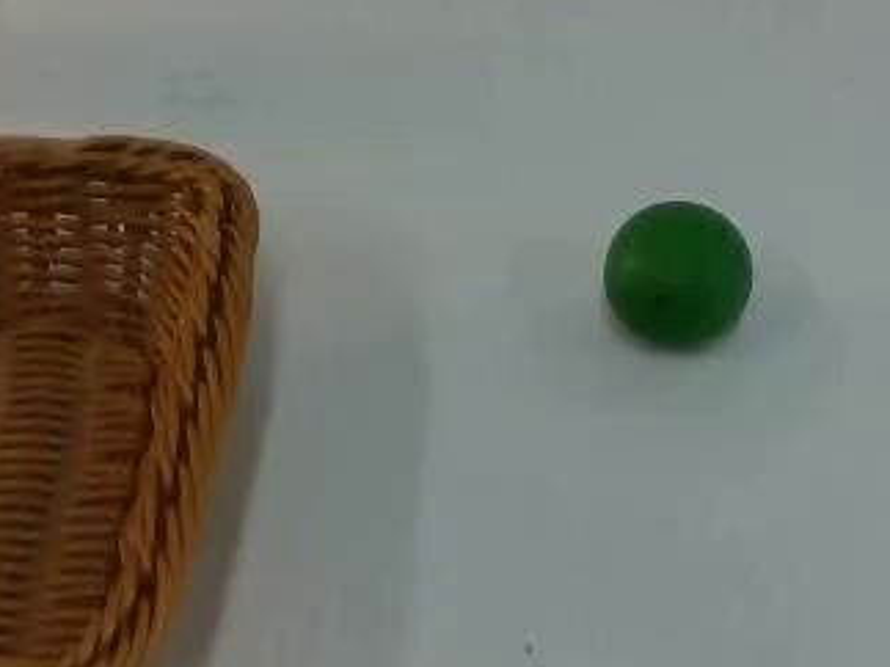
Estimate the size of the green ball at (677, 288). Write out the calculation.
Actual span ≈ 4.4 cm
Endpoints: (677, 202), (677, 348)
Apparent span = 348 − 202 = 146 px
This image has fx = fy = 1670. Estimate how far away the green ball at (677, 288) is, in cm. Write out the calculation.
Distance = focal length × actual span / apparent span = 1670 × 4.4 / 146 = 50.3 cm
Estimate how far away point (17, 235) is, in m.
0.498
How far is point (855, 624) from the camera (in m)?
0.449
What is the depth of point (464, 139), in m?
0.576
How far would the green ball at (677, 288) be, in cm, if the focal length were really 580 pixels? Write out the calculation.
Distance = focal length × actual span / apparent span = 580 × 4.4 / 146 = 17.5 cm
